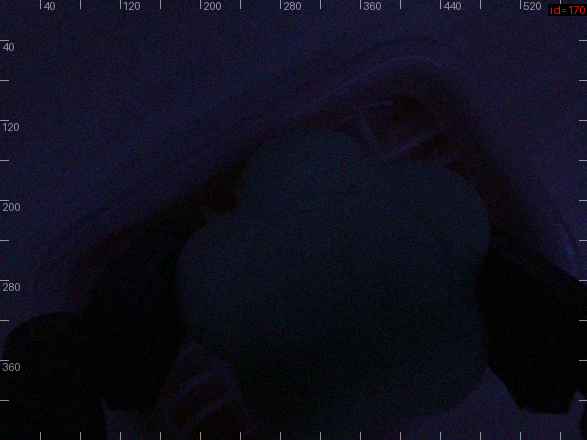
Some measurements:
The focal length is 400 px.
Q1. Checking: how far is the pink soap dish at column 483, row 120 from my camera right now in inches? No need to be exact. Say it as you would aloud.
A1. Four inches.

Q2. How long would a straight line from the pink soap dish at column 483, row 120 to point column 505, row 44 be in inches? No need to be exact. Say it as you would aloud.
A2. Two inches.

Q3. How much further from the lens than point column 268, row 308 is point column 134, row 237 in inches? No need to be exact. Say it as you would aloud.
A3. One inch.

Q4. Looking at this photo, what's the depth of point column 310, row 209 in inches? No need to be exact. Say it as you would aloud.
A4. Three inches.

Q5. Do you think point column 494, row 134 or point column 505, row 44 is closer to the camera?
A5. Point column 494, row 134.

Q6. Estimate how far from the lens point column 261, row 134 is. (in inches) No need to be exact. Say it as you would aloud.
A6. Four inches.

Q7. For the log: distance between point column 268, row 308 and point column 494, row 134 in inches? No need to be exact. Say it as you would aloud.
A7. Three inches.

